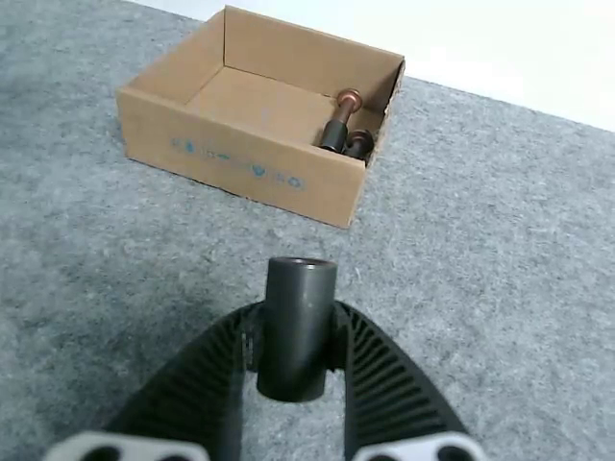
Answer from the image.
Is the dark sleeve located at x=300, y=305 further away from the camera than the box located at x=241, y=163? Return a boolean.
False
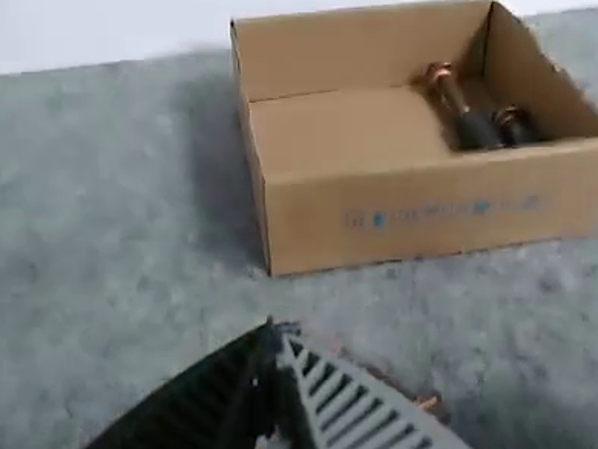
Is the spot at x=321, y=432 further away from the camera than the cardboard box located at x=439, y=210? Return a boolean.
False
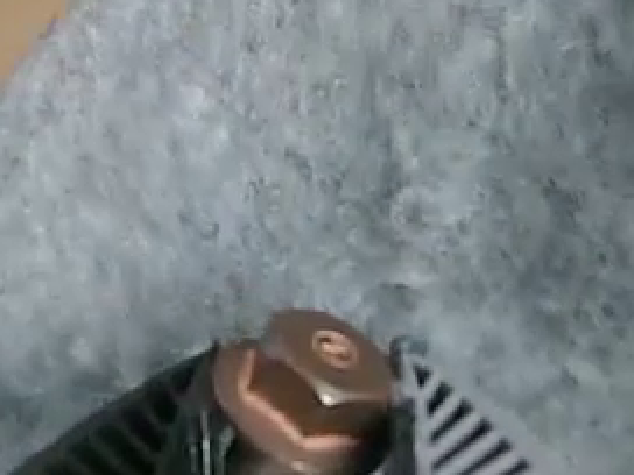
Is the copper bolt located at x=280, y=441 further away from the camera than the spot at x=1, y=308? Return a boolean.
False
